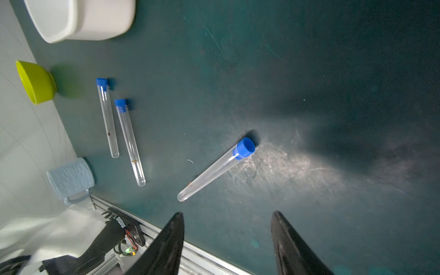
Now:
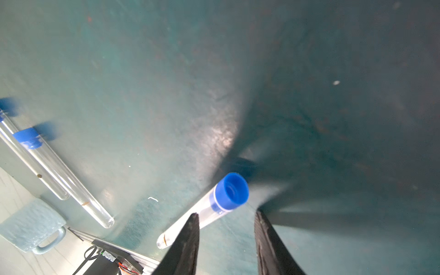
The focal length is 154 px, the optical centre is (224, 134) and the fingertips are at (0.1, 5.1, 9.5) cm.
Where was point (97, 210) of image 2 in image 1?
[138, 170]
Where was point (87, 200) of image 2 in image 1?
[136, 159]
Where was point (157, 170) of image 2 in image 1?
[202, 138]
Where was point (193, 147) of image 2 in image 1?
[232, 124]
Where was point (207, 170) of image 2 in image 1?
[235, 140]
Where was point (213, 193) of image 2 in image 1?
[235, 148]
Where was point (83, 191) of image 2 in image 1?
[135, 152]
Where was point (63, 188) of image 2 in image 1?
[124, 145]
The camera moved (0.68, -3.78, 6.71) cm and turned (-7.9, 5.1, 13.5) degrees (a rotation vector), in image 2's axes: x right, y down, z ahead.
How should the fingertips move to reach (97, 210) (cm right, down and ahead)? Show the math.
Match in image 1: (138, 170)
Lens distortion: small
Without the rotation = (138, 170) rotated by (7.9, -5.1, -13.5) degrees = (131, 171)
Shift in y = 171 − 210 = -39 px
Pixels from centre = 171 − 134 = 37 px
Depth = (focal length × move down − pixels from centre × move ahead) ÷ shift = (154 × (-3.78) − 37 × 6.71) ÷ (-39) = (-582.12 − 248.27) ÷ (-39) = -830.39 ÷ (-39) = 21.3 cm
Right of the camera ≈ -17.6 cm
Down from the camera ≈ 9.9 cm
Offset = (right, down, depth) − fingertips = (-17.6, 9.9, 21.3) − (0.1, 5.1, 9.5) = (-17.7, 4.8, 11.8) cm
Between the fingers? no
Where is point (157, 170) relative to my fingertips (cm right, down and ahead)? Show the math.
Match in image 1: (202, 138)
Lens distortion: small
Without the rotation = (202, 138) rotated by (7.9, -5.1, -13.5) degrees = (187, 124)
Shift in y = 124 − 170 = -46 px
Pixels from centre = 124 − 134 = -10 px
Depth = (focal length × move down − pixels from centre × move ahead) ÷ shift = (154 × (-3.78) − (-10) × 6.71) ÷ (-46) = (-582.12 − (-67.1)) ÷ (-46) = -515.02 ÷ (-46) = 11.2 cm
Right of the camera = (x − centre x) × depth ÷ focal length = (157 − 224) × 11.2 ÷ 154 = -4.9 cm
Down from the camera = (y − centre y) × depth ÷ focal length = (170 − 134) × 11.2 ÷ 154 = 2.6 cm
Offset = (right, down, depth) − fingertips = (-4.9, 2.6, 11.2) − (0.1, 5.1, 9.5) = (-5.0, -2.5, 1.7) cm
Between the fingers? no
